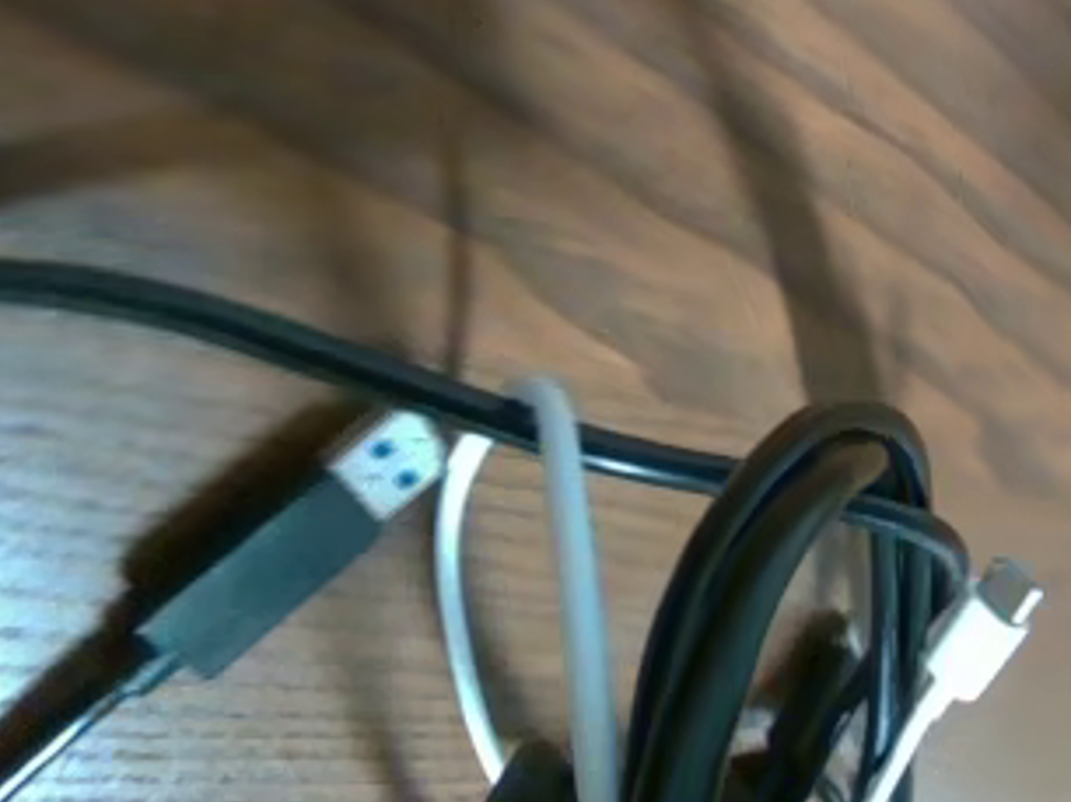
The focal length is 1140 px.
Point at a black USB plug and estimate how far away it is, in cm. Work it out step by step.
Pixel: (278, 544)
Opposite edges: (152, 647), (425, 422)
Size in pixels = sqrt((425 - 152)^2 + (647 - 422)^2) = 354 px
Physical size ≈ 4.1 cm
Depth = focal length * physical size / size in pixels = 1140 * 4.1 / 354 = 13.2 cm
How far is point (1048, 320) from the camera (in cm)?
21.0
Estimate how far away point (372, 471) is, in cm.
14.1
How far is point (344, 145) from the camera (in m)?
0.125
